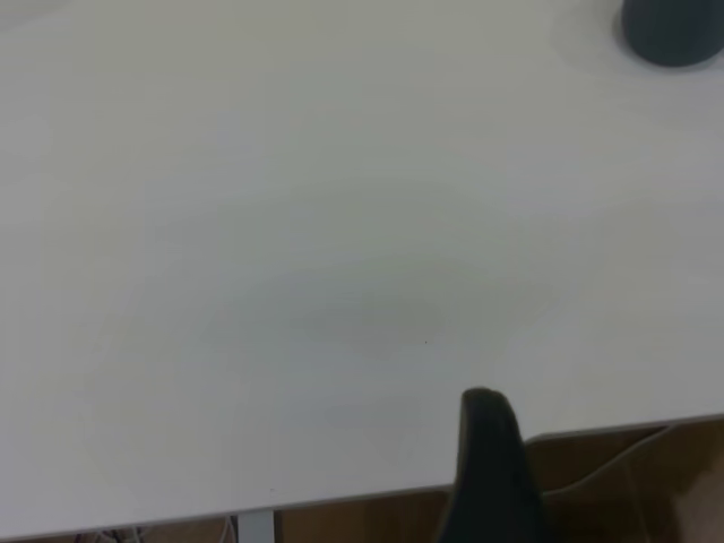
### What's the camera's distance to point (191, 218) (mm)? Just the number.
546

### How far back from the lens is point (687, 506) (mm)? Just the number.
1267

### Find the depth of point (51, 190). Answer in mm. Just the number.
563

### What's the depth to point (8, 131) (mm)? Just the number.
592

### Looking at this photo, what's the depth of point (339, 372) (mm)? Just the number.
486

